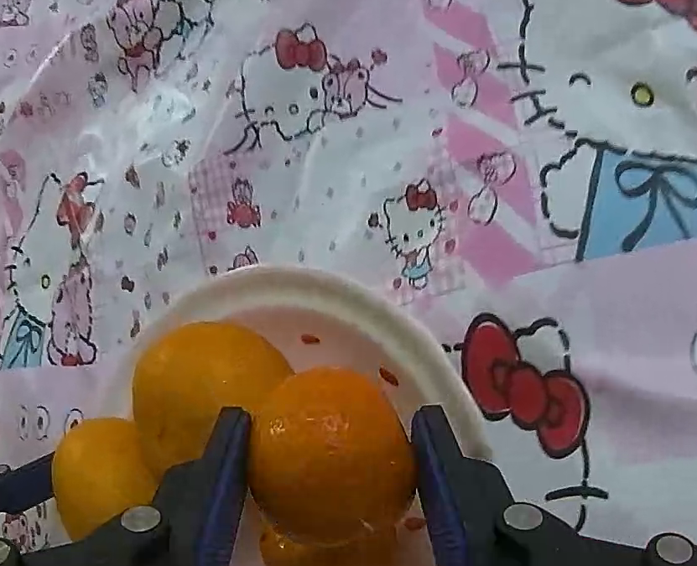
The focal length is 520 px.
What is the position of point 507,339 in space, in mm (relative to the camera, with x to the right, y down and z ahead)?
(47, 17, 149)

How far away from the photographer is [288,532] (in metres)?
0.108

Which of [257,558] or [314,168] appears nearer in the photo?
[257,558]

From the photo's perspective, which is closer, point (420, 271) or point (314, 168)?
point (420, 271)

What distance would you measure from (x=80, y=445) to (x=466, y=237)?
0.160 meters

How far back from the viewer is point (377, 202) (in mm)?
191

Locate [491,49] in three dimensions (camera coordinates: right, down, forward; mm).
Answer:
(57, -92, 184)

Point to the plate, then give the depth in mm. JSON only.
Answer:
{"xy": [318, 291], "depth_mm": 175}

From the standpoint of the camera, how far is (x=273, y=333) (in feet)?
0.628

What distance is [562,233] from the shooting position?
0.486ft

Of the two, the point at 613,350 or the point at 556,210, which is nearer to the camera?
the point at 613,350

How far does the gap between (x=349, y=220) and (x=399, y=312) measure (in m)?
0.055

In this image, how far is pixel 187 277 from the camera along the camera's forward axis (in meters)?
0.222

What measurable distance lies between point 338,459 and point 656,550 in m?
0.065

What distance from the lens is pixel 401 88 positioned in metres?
0.200

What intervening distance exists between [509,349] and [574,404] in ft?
0.085

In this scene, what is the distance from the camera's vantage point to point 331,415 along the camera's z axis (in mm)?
108

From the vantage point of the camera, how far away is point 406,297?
0.571ft
